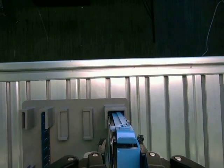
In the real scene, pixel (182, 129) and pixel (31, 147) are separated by 0.304 m, point to point.
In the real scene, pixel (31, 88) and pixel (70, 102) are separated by 0.085 m, point to point.
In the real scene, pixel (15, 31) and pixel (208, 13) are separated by 1.594 m, point to point.
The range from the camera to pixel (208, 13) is 1.167 m.
